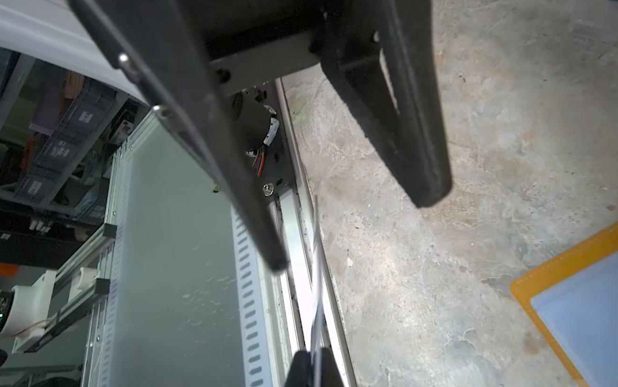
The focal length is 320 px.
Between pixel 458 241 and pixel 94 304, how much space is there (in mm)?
715

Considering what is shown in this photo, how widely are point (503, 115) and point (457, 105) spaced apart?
3.9cm

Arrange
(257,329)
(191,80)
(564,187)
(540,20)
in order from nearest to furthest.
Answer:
(191,80), (564,187), (540,20), (257,329)

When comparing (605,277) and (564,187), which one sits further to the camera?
(564,187)

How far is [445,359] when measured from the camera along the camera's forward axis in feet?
0.777

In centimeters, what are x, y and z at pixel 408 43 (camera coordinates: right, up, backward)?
(2.3, 3.3, -7.4)

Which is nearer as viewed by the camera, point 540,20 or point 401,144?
point 401,144

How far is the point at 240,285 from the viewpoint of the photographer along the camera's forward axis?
0.392 metres

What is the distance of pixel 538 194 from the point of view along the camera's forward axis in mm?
228

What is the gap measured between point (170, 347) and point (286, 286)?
0.225 metres

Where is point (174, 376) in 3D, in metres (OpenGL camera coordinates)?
(-0.181, -0.229, -0.429)

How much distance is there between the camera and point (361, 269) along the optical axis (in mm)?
301

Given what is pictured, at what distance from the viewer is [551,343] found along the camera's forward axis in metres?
0.198

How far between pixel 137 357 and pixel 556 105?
60.2cm

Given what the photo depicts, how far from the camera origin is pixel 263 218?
2.75 inches

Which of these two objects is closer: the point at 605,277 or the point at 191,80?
the point at 191,80

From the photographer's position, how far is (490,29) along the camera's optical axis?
0.285 meters

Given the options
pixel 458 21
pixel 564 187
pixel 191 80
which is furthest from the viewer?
pixel 458 21

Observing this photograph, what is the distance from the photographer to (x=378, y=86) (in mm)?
108

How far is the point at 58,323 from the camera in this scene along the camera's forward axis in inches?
28.13

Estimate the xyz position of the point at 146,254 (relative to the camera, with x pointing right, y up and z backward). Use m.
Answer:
(-0.294, -0.102, -0.573)

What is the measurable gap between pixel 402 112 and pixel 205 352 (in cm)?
40.9
